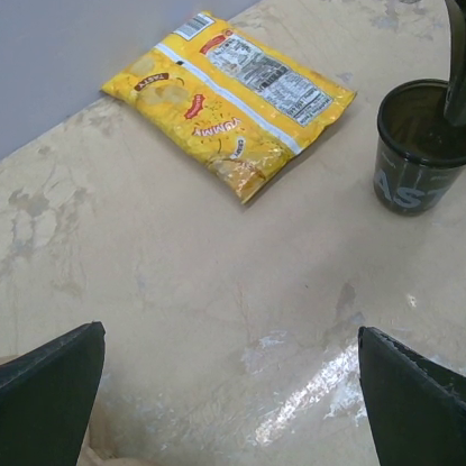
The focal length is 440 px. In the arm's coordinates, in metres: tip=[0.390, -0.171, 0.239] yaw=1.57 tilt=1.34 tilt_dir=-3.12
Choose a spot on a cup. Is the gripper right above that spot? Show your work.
Cup: at (433, 163)
Spot straight below the gripper: (268, 431)
Offset right in the image ≈ 0.136 m
Offset up in the image ≈ 0.176 m
Image right, in the arm's axes = (cos(yaw), sin(yaw)) = (cos(1.57), sin(1.57)) = (0.001, 1.000)
Image up, in the arm's axes = (-sin(yaw), cos(yaw)) = (-1.000, 0.001)
Move = offset right × image right + offset up × image up = 0.136 × (0.001, 1.000) + 0.176 × (-1.000, 0.001) = (-0.176, 0.136) m
Target = tip + move = (0.390, -0.171) + (-0.176, 0.136) = (0.214, -0.035) m
Length of the move = √((-0.176)² + 0.136²) = 0.222 m
Lined up (within 0.02 m)? 0.222 ≥ 0.02, so no
